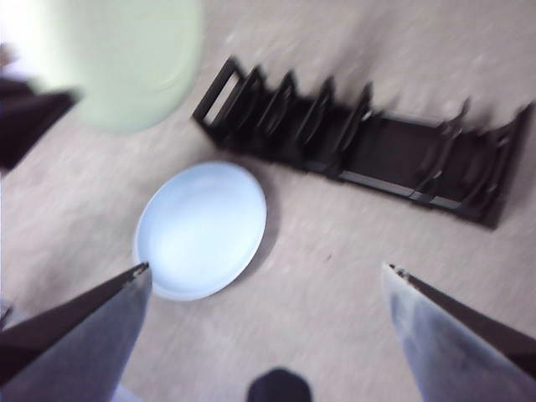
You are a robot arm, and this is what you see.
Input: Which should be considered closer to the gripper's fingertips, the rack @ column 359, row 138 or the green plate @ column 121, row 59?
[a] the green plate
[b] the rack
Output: [a]
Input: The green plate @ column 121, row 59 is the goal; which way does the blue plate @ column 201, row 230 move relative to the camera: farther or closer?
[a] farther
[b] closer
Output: [b]
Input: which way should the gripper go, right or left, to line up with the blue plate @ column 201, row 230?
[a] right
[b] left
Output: [b]
